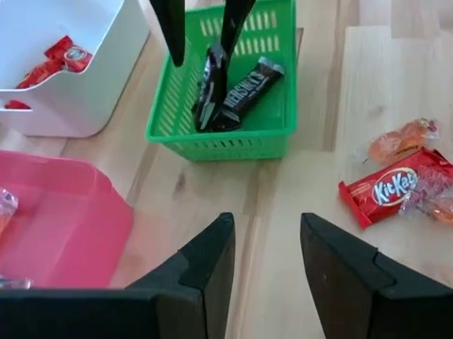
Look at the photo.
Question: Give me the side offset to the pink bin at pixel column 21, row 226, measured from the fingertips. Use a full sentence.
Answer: The side-to-side move that centers the gripper on the pink bin at pixel column 21, row 226 is 21.6 cm to the left.

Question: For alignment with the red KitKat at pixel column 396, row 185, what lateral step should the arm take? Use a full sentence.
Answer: Centering the tool tip on the red KitKat at pixel column 396, row 185 calls for a sideways translation of 10.0 cm to the right.

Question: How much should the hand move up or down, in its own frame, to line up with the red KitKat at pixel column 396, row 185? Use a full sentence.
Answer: The gripper's vertical error to the red KitKat at pixel column 396, row 185, expressed in its own frame, is 2.7 cm down.

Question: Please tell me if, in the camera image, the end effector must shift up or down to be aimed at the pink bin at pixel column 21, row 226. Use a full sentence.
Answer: For pointing at the pink bin at pixel column 21, row 226, the required shift in the wrist image is down.

